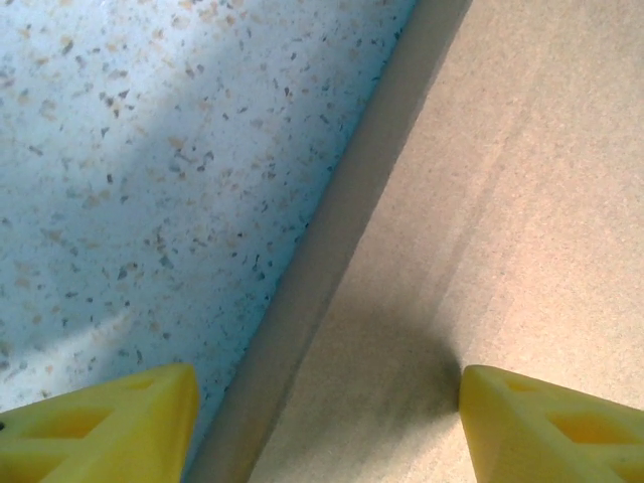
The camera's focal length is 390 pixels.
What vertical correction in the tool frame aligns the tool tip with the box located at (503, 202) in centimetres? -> Up by 3.9 centimetres.
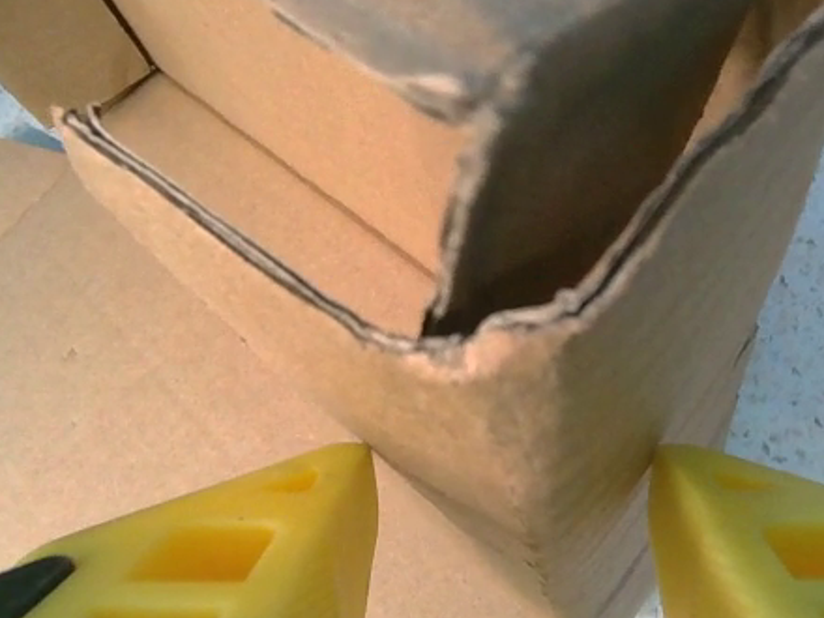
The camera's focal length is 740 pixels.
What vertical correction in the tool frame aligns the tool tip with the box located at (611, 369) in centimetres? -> Up by 2.9 centimetres.
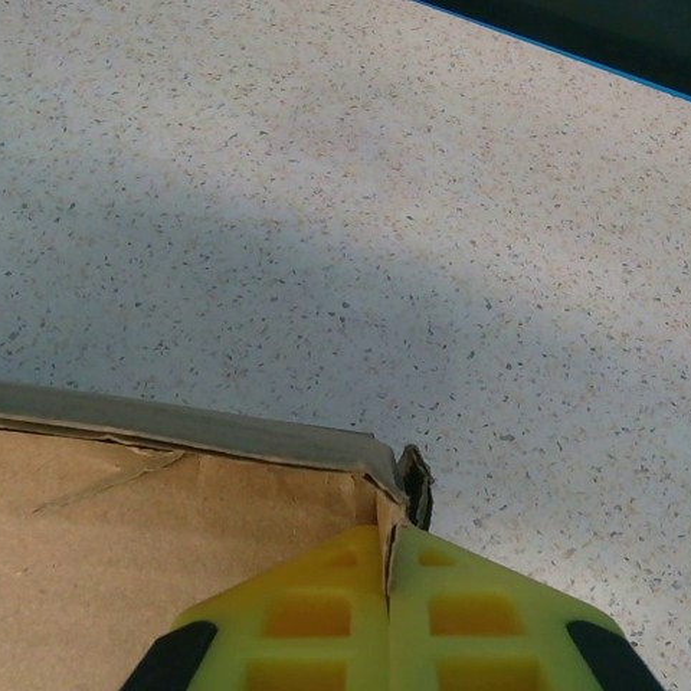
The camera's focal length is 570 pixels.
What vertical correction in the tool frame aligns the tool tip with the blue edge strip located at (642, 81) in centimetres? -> Up by 6.9 centimetres.
